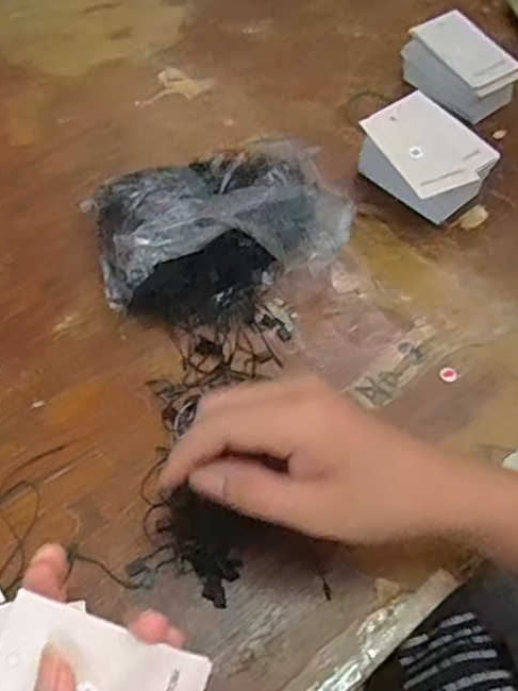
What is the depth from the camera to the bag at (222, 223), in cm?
44.8
